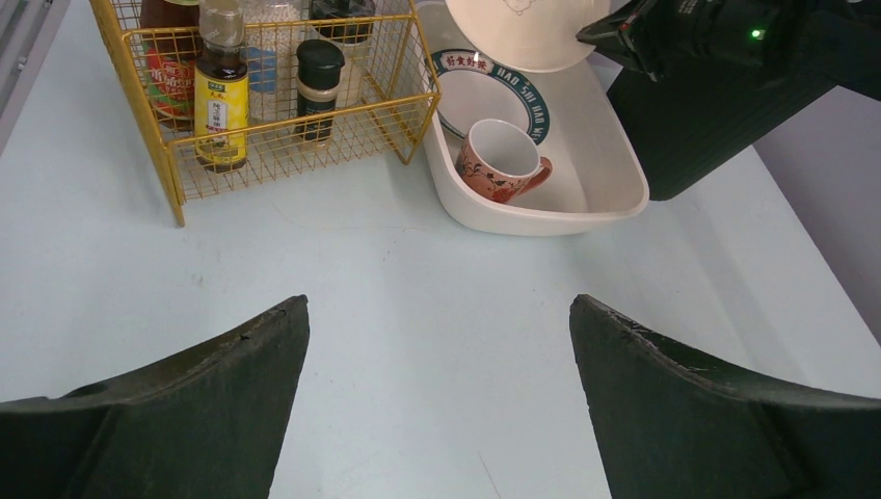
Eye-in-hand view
The Euclidean distance from the gripper fingertips to the mug at [503, 181] is 314 mm.
Compared with the jaws, the white plate at [522, 30] is off to the right.
Along the gripper's pointing direction, the white plate at [522, 30] lies ahead of the fingertips by 418 mm.
